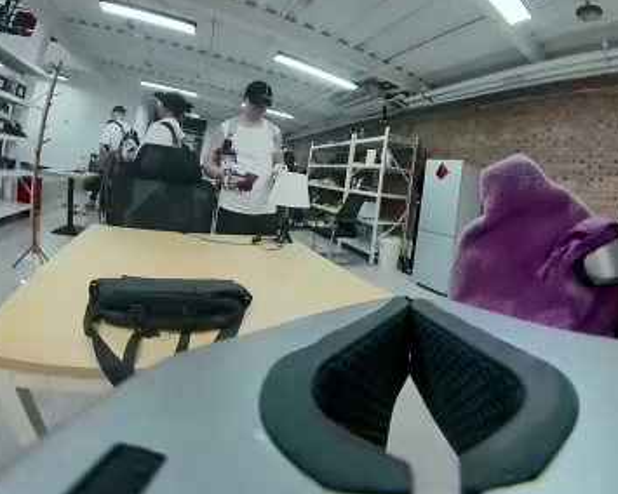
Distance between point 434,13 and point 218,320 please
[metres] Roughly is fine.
The distance is about 2.8 metres.

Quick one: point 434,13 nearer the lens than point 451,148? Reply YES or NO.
YES

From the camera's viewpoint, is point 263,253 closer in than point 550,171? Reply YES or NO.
YES

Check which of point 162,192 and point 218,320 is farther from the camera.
It would be point 162,192.

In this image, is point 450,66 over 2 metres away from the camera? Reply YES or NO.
YES

